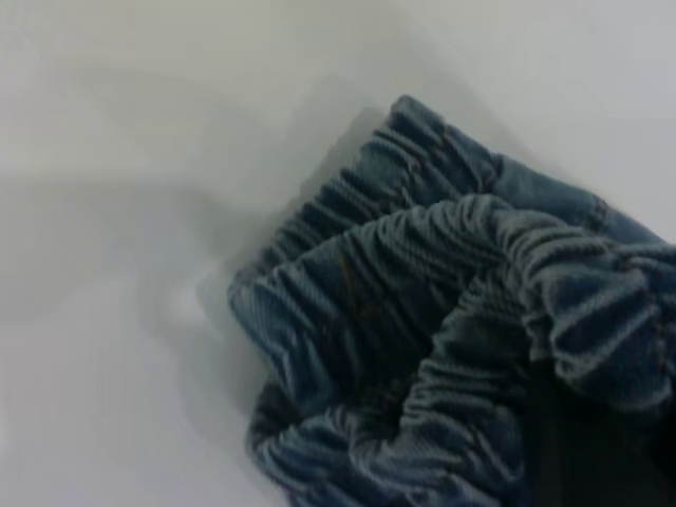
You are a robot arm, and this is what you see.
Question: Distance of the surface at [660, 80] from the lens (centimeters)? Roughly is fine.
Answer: 27

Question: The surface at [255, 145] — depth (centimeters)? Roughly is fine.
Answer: 18

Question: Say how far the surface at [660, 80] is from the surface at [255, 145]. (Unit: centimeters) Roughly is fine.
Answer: 19

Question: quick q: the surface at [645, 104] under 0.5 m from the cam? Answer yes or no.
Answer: Yes.

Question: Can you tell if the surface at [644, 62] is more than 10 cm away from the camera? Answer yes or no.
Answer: Yes.

